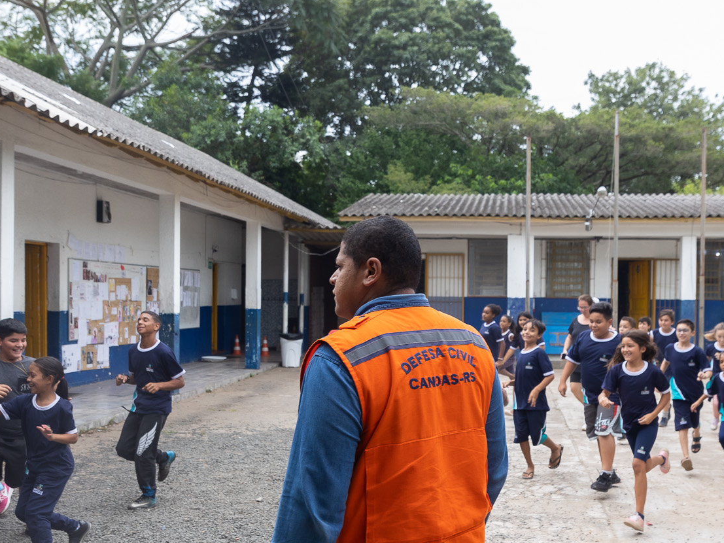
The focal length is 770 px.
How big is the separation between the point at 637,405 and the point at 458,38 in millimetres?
27667

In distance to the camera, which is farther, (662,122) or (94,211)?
(662,122)

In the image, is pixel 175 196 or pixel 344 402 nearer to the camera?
pixel 344 402

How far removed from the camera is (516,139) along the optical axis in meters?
26.5

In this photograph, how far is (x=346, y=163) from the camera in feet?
87.7

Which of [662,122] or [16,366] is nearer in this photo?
[16,366]

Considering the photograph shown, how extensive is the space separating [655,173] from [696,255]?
9.93 metres

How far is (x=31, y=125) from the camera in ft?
29.2

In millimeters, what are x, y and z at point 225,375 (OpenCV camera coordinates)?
(-2606, 2008, 14848)

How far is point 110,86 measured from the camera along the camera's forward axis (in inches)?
1118

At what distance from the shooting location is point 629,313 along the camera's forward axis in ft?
66.1

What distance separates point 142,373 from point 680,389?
5034mm

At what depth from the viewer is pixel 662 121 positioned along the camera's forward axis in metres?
32.1

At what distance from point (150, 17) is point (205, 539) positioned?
2767cm

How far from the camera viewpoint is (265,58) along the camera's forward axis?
101ft

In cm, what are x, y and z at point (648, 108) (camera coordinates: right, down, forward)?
(1315, -746, 3499)

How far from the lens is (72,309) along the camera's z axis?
12.2 meters

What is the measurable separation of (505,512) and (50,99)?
26.6 feet

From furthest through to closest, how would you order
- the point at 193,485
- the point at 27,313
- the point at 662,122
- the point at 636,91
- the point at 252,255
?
1. the point at 636,91
2. the point at 662,122
3. the point at 252,255
4. the point at 27,313
5. the point at 193,485

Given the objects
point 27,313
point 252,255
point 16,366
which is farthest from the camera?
point 252,255

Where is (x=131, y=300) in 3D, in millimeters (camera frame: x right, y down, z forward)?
(-4163, 544, 14162)

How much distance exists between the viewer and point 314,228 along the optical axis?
63.9 feet

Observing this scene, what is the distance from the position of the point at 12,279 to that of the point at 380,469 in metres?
7.57
